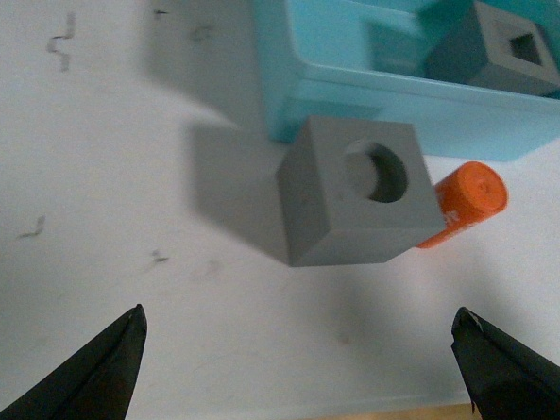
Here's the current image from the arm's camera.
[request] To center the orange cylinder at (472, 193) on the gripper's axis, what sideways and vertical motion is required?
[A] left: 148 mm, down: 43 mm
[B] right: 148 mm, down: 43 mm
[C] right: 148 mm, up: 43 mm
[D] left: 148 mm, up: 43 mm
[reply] [B] right: 148 mm, down: 43 mm
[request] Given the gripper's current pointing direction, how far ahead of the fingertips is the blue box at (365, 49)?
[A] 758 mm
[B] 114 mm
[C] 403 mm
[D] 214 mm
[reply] [C] 403 mm
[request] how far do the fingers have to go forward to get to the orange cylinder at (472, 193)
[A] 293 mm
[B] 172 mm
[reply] [B] 172 mm
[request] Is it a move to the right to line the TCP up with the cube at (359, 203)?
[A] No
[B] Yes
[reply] [B] Yes
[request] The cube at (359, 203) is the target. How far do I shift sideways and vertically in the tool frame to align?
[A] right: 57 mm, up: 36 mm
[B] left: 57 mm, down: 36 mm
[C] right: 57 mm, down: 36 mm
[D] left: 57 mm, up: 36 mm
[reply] [C] right: 57 mm, down: 36 mm
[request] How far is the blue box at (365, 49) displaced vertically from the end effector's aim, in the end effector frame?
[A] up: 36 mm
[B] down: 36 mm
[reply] [A] up: 36 mm
